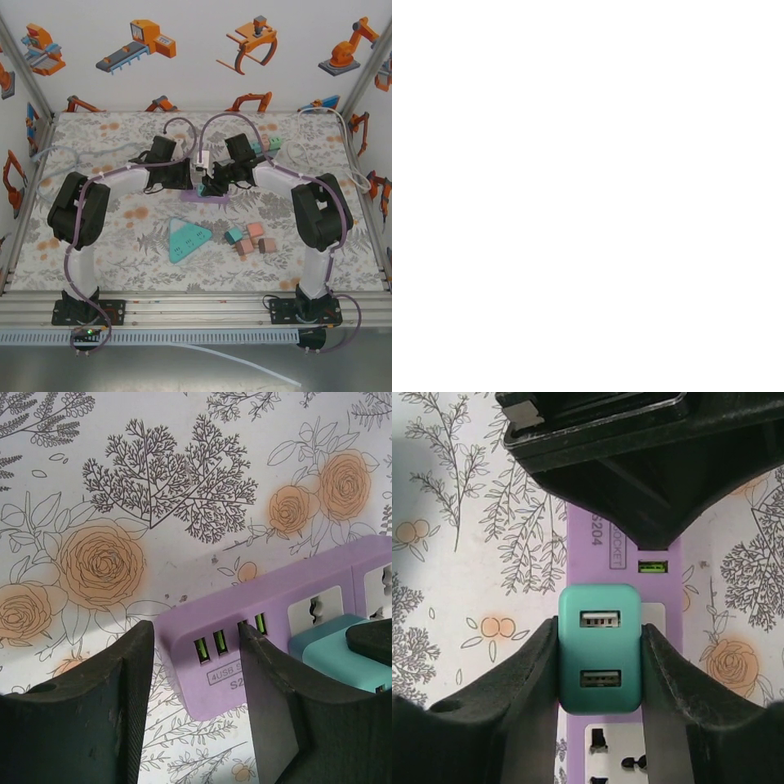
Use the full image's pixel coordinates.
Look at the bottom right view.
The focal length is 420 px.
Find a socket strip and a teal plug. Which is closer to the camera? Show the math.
Socket strip: pixel (621, 564), depth ≈ 17.7 cm
Teal plug: pixel (600, 649), depth ≈ 12.8 cm
Depths: 12.8 < 17.7
Answer: teal plug
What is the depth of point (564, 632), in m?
0.13
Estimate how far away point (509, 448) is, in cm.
10.4
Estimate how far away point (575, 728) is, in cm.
16.9
